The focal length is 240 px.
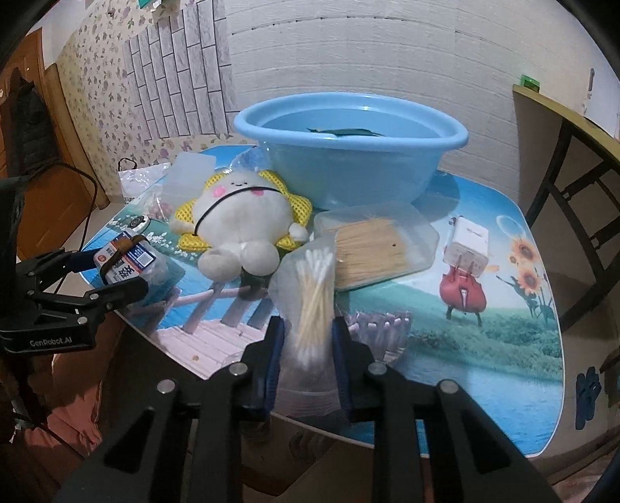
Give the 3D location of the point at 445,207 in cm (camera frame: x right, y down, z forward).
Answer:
(16.0, -5.3, 24.8)

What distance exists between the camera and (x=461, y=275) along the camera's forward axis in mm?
178

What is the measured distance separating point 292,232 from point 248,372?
4.81 inches

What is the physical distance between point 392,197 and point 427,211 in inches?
2.56

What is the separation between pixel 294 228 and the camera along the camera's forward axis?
183 mm

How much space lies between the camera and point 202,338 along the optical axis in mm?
150

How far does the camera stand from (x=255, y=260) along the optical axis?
0.152 m

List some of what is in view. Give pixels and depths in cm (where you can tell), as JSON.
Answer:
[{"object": "blue basin", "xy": [349, 152]}, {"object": "picture-printed table", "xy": [467, 348], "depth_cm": 13.2}, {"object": "white charger", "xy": [467, 242], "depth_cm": 16.9}, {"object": "white plush toy", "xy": [240, 223], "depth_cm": 16.2}]

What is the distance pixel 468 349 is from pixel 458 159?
0.702 metres

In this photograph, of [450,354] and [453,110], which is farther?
[453,110]

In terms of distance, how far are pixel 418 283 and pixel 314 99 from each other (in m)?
0.299

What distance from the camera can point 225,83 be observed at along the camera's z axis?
664mm

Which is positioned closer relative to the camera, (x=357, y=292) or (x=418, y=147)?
(x=418, y=147)

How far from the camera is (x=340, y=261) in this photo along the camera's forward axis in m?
0.183

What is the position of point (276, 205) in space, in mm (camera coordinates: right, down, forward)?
(-25, -35, 178)

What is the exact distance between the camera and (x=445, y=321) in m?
0.150

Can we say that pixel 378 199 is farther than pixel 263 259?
Yes

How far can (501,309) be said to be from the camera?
15.0 centimetres
